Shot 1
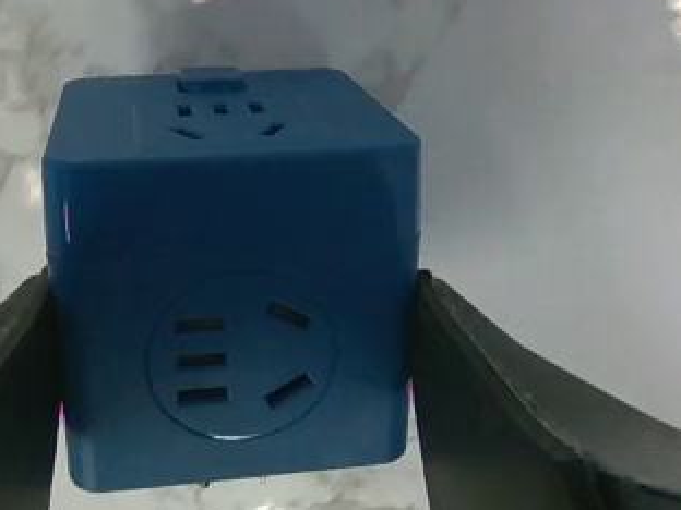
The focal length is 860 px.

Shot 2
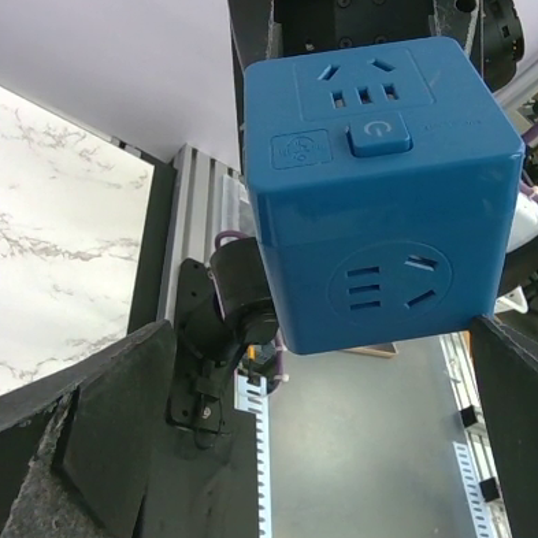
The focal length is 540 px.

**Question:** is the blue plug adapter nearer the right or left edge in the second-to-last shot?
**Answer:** left

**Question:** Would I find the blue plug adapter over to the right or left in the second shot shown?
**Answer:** right

